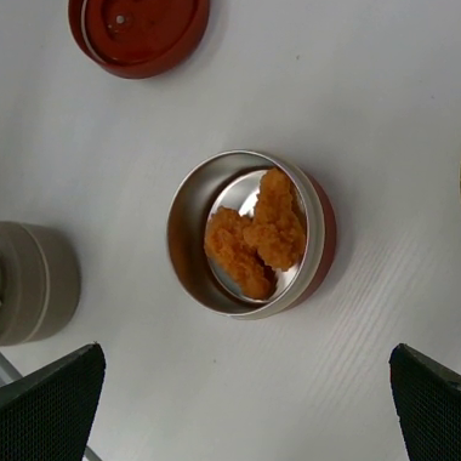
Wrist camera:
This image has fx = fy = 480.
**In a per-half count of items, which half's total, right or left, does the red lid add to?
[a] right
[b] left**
b

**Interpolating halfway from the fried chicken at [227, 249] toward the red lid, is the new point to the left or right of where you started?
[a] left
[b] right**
a

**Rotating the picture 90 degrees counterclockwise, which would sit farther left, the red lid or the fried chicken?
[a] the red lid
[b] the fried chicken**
a

